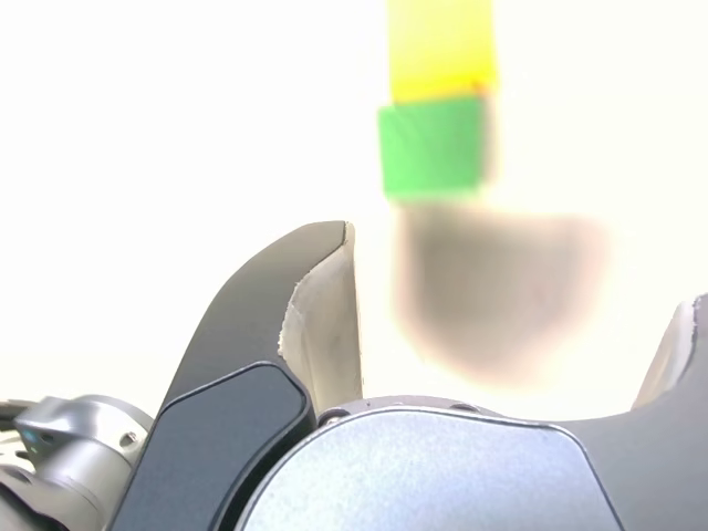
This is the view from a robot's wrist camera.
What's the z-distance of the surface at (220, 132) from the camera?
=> approx. 22.3 centimeters
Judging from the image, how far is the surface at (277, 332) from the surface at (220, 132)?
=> approx. 17.5 centimeters
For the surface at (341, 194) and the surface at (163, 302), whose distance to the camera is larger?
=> the surface at (163, 302)
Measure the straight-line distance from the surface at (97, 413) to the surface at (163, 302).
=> approx. 11.4 centimeters
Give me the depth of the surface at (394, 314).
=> approx. 24.8 centimeters
